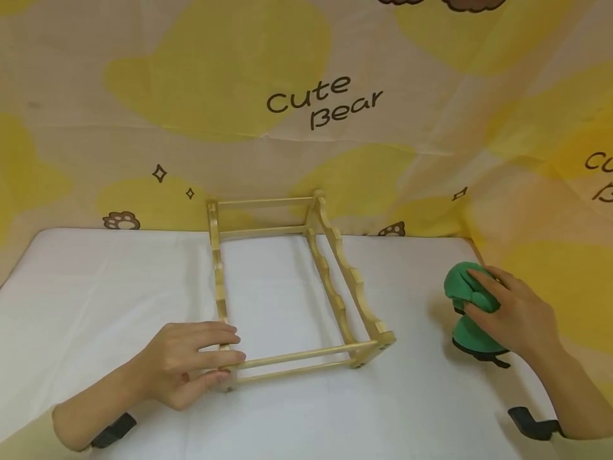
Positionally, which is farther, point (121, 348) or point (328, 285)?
point (328, 285)

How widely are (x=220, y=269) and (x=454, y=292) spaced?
0.382 metres

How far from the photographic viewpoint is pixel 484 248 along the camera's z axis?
0.721 m

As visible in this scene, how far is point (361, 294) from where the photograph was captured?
0.482 meters

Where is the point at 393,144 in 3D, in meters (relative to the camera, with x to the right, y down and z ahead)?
(0.153, -0.168, 0.549)

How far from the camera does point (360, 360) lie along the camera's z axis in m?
0.499

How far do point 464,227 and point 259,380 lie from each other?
2.049 ft

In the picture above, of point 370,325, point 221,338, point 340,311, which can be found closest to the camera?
point 221,338

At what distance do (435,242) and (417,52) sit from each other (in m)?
0.465

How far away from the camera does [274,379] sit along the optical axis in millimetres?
471

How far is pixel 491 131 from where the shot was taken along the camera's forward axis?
58.9 centimetres

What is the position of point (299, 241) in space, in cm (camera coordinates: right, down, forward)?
(-1.8, 3.0, 69.9)

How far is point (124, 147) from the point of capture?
18.72 inches

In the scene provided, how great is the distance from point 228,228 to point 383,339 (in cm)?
43.4

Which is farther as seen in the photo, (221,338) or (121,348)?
(121,348)

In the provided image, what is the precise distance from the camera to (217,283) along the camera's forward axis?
0.444m

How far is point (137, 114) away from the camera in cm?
43.6

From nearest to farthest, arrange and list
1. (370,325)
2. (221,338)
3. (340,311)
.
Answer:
1. (221,338)
2. (370,325)
3. (340,311)

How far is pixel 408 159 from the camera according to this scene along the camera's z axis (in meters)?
0.576

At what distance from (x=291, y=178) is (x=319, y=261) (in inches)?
7.99

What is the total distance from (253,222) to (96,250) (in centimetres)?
33.8

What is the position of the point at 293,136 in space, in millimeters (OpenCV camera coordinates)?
(-22, -176, 513)
